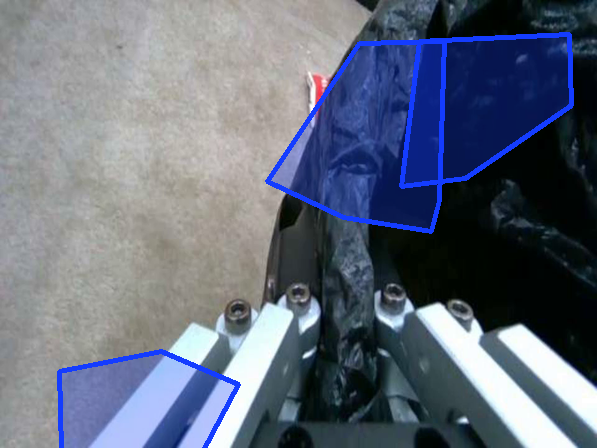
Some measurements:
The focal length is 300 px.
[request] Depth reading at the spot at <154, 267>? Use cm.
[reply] Roughly 41.9 centimeters.
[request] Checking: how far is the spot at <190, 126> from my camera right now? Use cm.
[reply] Depth: 56.2 centimeters.
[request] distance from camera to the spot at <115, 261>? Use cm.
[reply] 40.0 centimeters or so.
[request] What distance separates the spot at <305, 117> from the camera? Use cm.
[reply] The spot at <305, 117> sits about 74.4 centimeters away.
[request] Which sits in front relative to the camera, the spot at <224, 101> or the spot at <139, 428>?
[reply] the spot at <139, 428>
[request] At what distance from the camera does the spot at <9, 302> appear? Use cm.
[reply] The camera is 33.0 centimeters from the spot at <9, 302>.
